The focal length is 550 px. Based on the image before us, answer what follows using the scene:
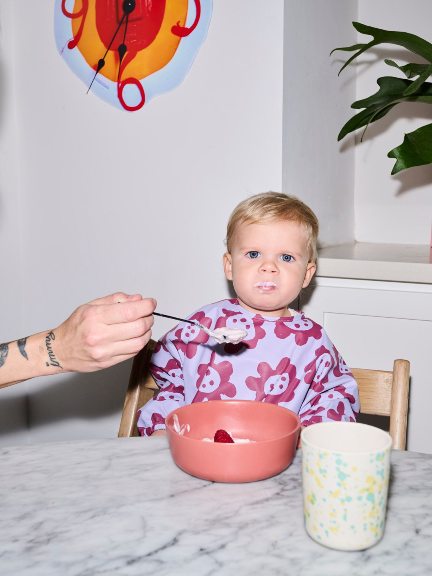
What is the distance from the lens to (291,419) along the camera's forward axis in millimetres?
741

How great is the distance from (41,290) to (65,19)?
79 centimetres

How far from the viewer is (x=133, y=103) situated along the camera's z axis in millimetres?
1490

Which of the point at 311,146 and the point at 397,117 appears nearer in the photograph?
the point at 311,146

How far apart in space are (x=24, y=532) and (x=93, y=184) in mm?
1170

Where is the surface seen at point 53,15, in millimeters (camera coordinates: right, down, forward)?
(-464, -776, 1564)

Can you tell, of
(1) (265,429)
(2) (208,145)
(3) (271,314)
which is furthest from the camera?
(2) (208,145)

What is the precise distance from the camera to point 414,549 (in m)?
0.52

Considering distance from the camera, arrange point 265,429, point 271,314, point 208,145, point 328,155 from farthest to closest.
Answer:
point 328,155
point 208,145
point 271,314
point 265,429

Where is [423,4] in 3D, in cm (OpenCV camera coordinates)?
(68, -93, 179)

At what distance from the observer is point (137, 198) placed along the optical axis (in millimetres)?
1527

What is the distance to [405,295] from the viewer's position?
133 centimetres

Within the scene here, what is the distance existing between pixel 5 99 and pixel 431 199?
1.39 m

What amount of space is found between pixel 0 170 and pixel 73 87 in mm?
339

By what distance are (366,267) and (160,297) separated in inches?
22.1

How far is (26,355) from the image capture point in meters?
0.89

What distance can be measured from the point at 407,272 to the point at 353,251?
35 cm

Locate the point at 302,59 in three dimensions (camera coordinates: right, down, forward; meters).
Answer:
(0.22, -0.59, 1.42)

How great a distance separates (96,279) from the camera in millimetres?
1624

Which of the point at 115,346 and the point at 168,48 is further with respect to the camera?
the point at 168,48

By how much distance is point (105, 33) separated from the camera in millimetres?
1490

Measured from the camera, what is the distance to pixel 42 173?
1653mm
